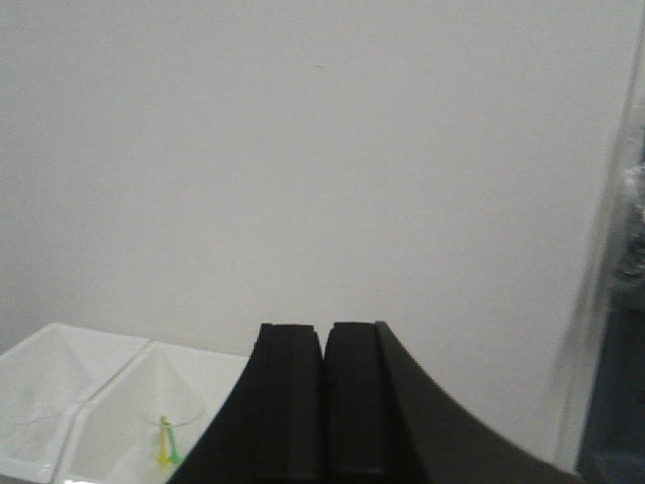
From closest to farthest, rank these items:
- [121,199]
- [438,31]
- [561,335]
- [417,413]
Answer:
1. [417,413]
2. [438,31]
3. [561,335]
4. [121,199]

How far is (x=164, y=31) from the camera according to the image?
0.699 meters

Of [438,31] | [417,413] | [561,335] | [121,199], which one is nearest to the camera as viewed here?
[417,413]

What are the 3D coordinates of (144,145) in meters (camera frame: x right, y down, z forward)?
(-0.262, -0.120, 0.737)

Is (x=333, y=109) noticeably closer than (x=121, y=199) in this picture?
Yes

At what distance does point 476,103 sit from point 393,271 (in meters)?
0.257

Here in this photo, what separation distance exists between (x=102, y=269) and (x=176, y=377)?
0.212 meters

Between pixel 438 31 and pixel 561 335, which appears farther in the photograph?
pixel 561 335

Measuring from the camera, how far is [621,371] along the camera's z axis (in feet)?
2.208

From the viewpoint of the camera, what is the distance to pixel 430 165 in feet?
2.252

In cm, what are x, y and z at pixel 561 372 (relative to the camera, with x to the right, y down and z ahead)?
(34.0, 20.6, 71.5)

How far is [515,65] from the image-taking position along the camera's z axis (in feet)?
2.119

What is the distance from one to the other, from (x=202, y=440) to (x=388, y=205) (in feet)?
2.097

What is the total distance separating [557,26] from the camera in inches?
24.79

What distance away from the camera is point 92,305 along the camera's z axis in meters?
0.804

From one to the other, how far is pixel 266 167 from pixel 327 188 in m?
0.092

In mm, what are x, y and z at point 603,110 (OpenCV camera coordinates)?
(358, -150, 643)

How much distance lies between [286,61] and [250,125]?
10.2 cm

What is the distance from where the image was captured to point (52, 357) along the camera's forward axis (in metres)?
0.724

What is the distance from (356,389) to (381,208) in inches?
24.52

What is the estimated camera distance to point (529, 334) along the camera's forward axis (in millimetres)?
712

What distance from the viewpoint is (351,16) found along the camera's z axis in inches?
26.01

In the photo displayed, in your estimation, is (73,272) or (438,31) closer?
(438,31)
